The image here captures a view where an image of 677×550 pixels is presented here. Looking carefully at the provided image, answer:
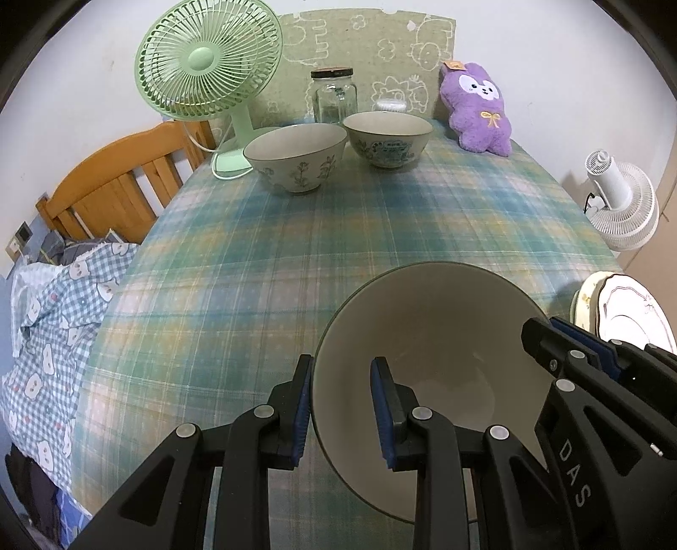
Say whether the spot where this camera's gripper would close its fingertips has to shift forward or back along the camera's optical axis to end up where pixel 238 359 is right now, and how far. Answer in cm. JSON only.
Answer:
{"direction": "forward", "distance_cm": 5.5}

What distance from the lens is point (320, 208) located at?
0.29m

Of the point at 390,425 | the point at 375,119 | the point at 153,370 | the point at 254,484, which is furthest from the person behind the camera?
the point at 375,119

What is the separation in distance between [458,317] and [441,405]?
5.6 cm

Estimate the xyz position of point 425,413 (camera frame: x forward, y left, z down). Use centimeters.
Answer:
(7.4, -2.7, 3.8)

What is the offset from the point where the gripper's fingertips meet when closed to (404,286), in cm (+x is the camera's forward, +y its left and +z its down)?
(0.5, -3.4, -3.9)

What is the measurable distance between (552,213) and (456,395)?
330 mm

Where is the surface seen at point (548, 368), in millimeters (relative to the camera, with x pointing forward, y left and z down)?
(92, -99, 35)

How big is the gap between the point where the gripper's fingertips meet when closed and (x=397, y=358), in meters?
0.04

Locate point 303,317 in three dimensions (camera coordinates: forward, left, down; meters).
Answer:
(0.205, 0.031, 0.018)

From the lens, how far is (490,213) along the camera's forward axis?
10.73 inches

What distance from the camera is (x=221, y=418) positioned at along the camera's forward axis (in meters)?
0.16

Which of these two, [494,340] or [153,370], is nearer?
[494,340]

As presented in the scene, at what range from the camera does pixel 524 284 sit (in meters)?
0.21

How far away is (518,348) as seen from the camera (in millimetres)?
119

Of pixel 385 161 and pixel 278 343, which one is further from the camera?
pixel 385 161

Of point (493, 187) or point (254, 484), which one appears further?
point (493, 187)

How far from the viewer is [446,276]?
0.13 m

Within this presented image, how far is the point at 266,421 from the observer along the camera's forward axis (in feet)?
0.23

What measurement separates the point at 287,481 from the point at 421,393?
10.4cm

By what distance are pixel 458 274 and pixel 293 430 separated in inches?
4.35

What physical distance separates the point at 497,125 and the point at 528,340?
0.45m

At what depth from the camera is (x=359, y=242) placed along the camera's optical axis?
0.25m

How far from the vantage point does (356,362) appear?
4.98 inches

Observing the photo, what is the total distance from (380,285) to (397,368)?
2.18 inches

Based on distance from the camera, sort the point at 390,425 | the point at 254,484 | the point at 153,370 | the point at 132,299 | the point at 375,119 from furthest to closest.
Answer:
1. the point at 375,119
2. the point at 132,299
3. the point at 153,370
4. the point at 390,425
5. the point at 254,484

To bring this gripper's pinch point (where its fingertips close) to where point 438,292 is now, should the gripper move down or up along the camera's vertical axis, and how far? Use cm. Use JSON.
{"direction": "up", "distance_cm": 3.6}
